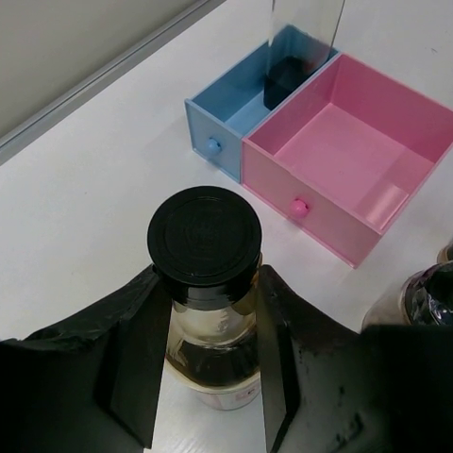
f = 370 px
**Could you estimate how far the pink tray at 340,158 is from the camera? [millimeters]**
Somewhere near 417 millimeters.

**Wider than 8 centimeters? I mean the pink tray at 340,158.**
yep

